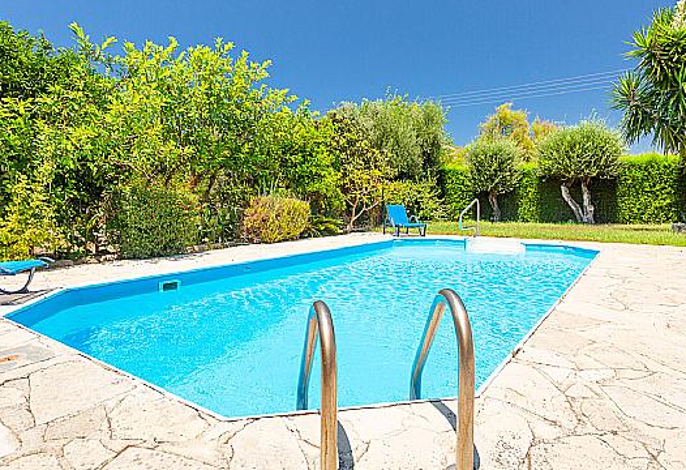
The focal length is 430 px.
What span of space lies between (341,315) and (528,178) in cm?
1471

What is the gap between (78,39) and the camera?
895cm

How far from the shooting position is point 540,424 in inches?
85.9

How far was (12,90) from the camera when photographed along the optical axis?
24.7 ft

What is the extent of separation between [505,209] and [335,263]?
1155 centimetres

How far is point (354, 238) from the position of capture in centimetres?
1214

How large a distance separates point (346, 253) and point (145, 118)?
507 centimetres

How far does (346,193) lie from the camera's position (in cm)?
1393

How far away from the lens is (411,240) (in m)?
11.7

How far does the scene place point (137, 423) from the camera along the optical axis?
7.16ft

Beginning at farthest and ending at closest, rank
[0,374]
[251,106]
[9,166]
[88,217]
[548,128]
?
[548,128] → [251,106] → [88,217] → [9,166] → [0,374]

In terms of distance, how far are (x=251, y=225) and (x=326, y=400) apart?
949 cm

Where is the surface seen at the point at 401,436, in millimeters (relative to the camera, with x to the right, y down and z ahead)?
(273, 949, 2076)

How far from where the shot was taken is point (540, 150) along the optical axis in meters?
17.0

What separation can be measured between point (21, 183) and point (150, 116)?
8.33 feet

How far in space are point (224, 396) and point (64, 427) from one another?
4.52 ft

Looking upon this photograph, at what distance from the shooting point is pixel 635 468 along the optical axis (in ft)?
6.02

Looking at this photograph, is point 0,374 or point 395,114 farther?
point 395,114

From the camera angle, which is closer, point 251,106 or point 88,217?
point 88,217

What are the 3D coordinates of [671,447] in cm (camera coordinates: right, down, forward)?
(148, 95, 199)

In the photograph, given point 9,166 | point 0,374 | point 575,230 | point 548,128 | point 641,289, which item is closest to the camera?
point 0,374

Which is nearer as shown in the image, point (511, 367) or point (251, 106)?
point (511, 367)

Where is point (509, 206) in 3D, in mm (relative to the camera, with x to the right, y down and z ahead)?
(7090, -1230, 18259)
